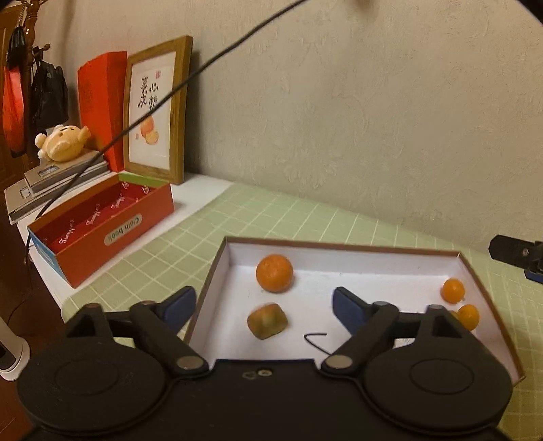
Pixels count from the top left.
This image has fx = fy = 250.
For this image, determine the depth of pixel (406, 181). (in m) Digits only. 0.399
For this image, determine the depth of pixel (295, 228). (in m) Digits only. 0.399
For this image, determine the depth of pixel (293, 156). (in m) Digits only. 0.485
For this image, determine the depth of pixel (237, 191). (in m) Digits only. 0.500
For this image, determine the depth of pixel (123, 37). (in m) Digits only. 0.518
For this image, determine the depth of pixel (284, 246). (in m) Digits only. 0.306
